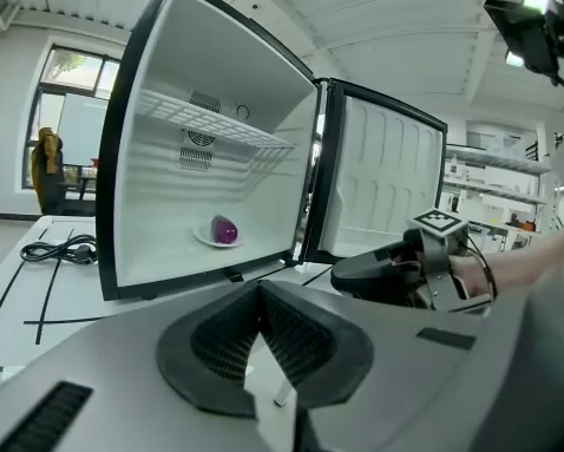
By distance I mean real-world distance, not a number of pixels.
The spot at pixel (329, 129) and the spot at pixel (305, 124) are 0.067m apart.
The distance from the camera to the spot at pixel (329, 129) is 0.379m.
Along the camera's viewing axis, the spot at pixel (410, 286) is 0.210m out.
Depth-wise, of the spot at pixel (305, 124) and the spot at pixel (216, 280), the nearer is the spot at pixel (216, 280).
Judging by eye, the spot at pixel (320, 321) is 0.073m from the camera.
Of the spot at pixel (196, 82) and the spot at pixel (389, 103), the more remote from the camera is the spot at pixel (389, 103).
